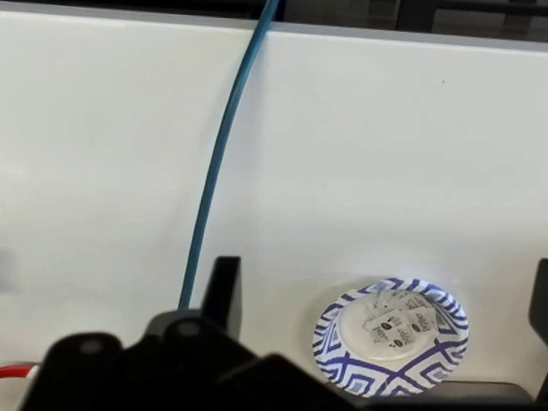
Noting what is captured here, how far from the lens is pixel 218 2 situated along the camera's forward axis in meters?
0.47

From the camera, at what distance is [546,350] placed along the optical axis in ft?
1.84

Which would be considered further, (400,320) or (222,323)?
(400,320)

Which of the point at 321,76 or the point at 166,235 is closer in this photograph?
the point at 321,76

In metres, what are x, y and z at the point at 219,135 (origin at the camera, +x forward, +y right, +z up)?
(0.424, -0.042, 0.054)

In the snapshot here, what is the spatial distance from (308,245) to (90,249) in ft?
0.69

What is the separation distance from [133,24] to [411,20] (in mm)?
256

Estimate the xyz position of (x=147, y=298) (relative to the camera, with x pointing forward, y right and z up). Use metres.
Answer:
(0.555, -0.129, -0.095)

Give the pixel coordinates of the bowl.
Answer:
(373, 378)

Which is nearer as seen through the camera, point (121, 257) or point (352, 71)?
point (352, 71)

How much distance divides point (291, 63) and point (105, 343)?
1.169ft

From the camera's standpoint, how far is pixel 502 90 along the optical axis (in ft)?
1.43

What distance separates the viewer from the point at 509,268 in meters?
0.52

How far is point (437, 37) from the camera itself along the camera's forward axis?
0.44 meters

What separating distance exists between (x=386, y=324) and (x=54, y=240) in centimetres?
33.7

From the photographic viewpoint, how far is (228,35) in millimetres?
426

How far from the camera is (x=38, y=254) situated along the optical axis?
53.5cm

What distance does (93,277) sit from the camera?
21.48 inches
